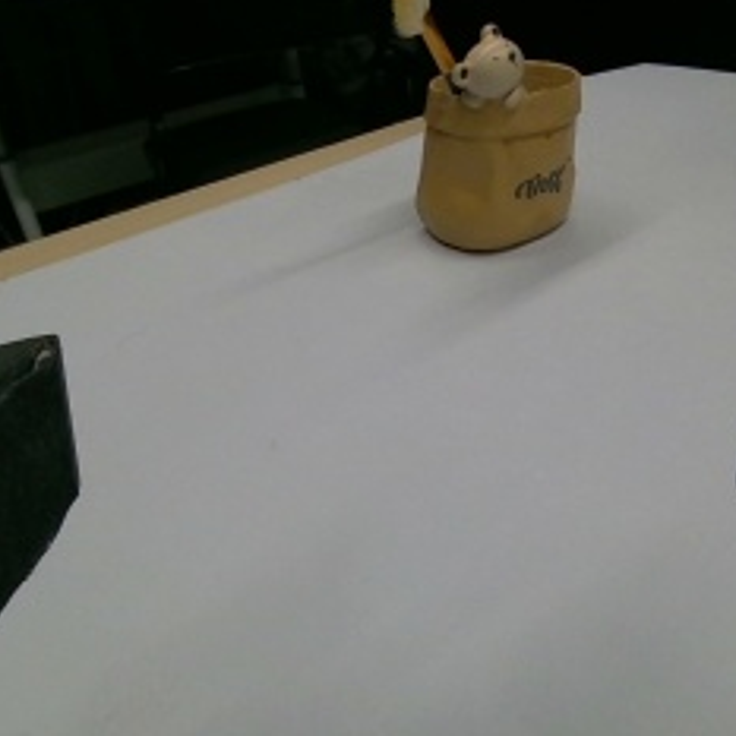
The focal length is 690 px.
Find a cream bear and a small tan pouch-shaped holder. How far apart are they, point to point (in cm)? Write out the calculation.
Cream bear: at (488, 74), depth ≈ 30.1 cm
Small tan pouch-shaped holder: at (497, 159), depth ≈ 32.8 cm
Offset in the image plane ≈ 3.1 cm
Depth offset = 32.8 - 30.1 = 2.7 cm
Total distance = sqrt(offset in the image plane^2 + depth offset^2) = sqrt(3.1^2 + 2.7^2) = 4.1 cm
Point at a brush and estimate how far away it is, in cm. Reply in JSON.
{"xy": [412, 17], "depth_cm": 27.7}
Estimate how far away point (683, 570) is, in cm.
18.9
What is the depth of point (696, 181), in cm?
41.0
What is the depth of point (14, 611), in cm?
19.6
